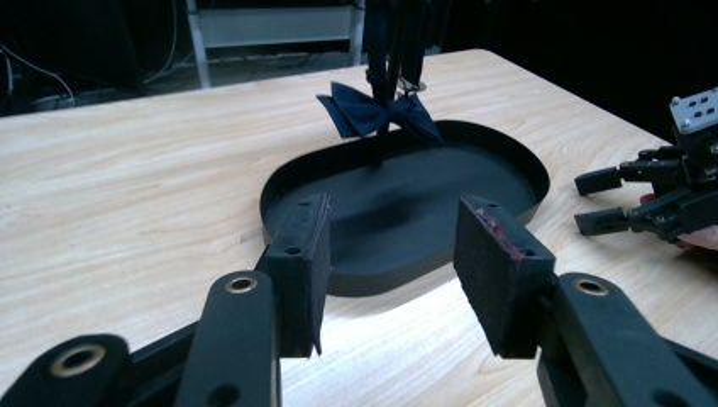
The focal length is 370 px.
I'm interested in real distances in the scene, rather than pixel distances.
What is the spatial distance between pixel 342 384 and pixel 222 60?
6.983 feet

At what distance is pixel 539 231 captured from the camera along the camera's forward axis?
35.3cm

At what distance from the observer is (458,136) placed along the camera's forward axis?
441mm

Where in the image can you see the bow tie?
(364, 114)

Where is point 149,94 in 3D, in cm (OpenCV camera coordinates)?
(-97.6, -51.2, 170.2)

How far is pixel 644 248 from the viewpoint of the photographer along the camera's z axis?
0.352m

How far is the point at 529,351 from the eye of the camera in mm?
78

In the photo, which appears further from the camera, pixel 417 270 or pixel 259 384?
pixel 417 270

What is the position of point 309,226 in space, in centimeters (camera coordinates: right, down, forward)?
(-1.2, 0.5, 8.6)

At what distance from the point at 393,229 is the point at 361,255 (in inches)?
1.70

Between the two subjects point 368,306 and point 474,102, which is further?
point 474,102

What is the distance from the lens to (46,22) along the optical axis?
1.405 meters

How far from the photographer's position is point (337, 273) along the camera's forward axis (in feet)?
0.850

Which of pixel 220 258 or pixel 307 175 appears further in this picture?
pixel 307 175

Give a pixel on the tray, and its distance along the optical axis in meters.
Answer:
(373,275), 0.262 meters

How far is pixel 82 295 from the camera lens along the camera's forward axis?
0.256 meters

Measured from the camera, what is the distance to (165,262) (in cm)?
28.4

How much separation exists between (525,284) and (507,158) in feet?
1.269

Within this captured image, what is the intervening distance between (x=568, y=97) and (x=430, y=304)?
19.34 inches
